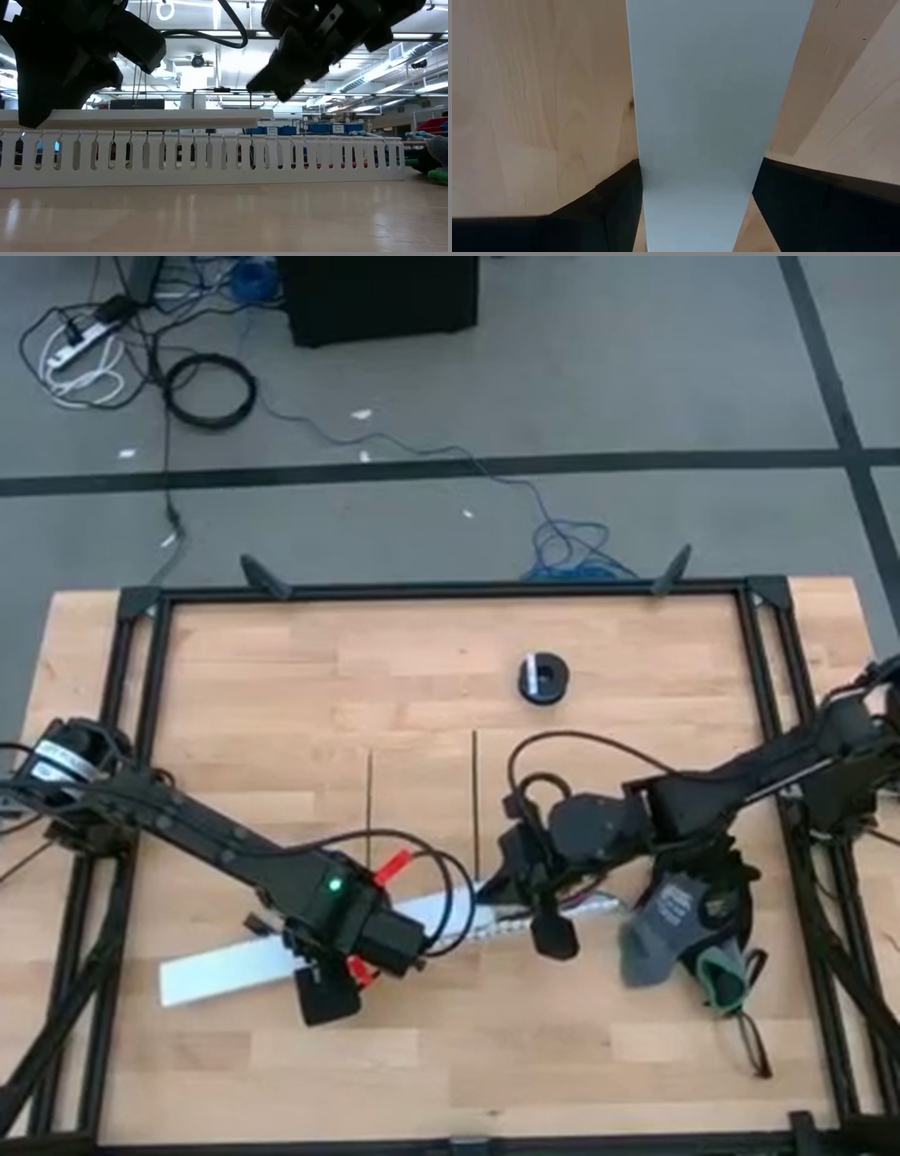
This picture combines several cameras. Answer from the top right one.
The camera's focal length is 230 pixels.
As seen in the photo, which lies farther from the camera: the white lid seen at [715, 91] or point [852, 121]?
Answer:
Point [852, 121]
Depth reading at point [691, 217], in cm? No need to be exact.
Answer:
11 cm
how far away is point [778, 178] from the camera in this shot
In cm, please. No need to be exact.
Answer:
8 cm
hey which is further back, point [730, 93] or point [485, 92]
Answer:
Point [485, 92]
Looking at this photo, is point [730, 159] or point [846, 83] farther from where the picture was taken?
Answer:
Point [846, 83]
